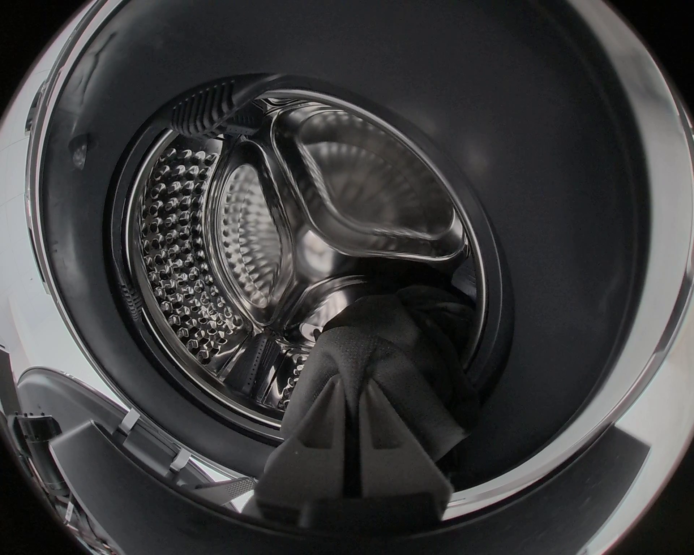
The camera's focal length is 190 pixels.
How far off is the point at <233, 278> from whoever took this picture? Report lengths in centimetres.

36.5 cm

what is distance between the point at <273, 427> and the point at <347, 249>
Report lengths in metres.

0.261 m

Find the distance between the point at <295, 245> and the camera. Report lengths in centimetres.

28.9 cm

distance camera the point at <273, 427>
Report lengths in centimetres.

17.9 cm

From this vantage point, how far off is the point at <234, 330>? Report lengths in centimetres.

35.8 cm

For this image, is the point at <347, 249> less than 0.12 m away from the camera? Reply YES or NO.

NO

